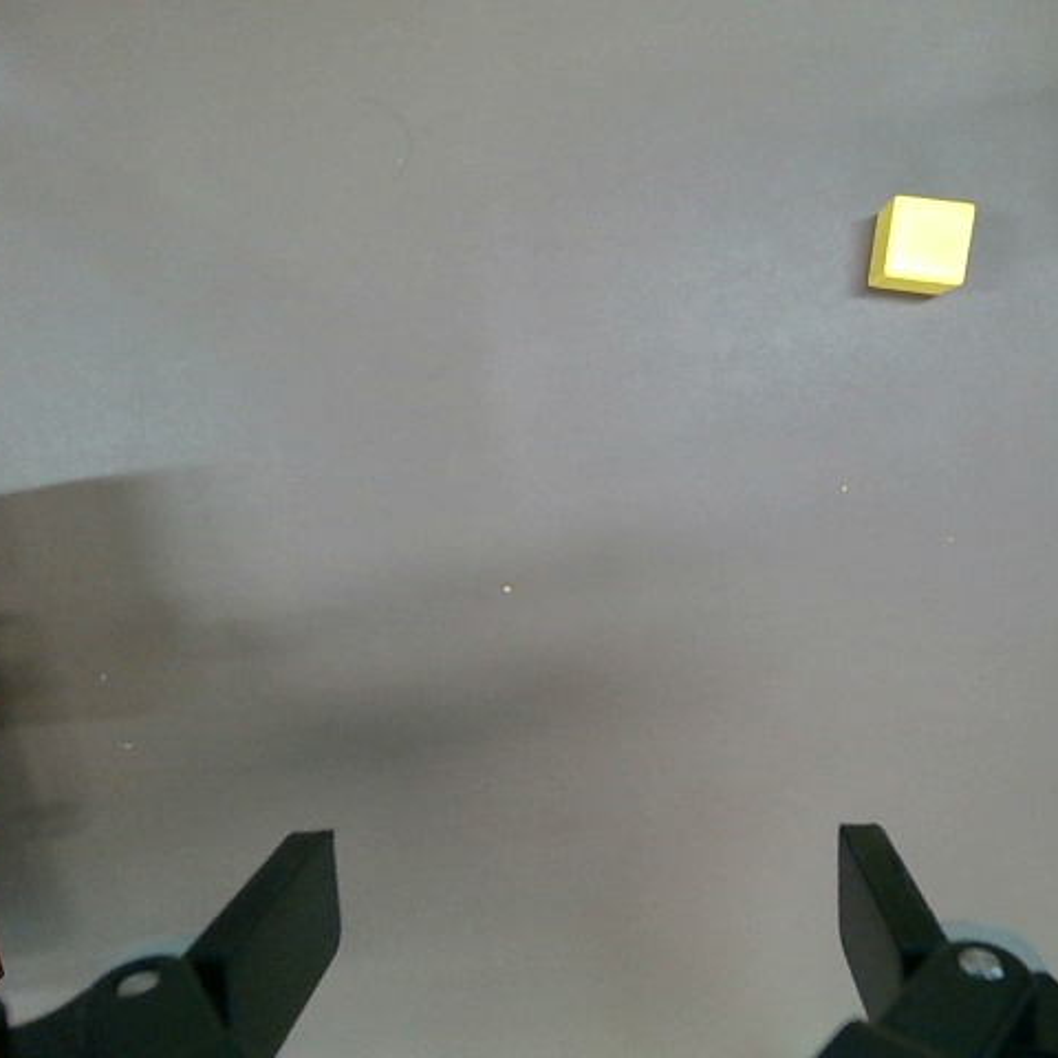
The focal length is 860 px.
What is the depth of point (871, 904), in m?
0.128
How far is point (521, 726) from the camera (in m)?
0.619
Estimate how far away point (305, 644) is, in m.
0.617
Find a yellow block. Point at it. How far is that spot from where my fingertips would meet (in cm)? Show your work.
Where the fingertips would meet: pixel (588, 842), depth ≈ 16.4 cm
Yellow block: pixel (920, 232), depth ≈ 51.0 cm
Ahead = object depth − fingertip depth = 51.0 − 16.4 = 34.6 cm
Right of the fingertips ≈ 17.6 cm
Down from the fingertips ≈ -24.0 cm
Total distance = √(ahead² + right² + down²) = √(34.6² + 17.6² + (-24.0)²) = 45.6 cm
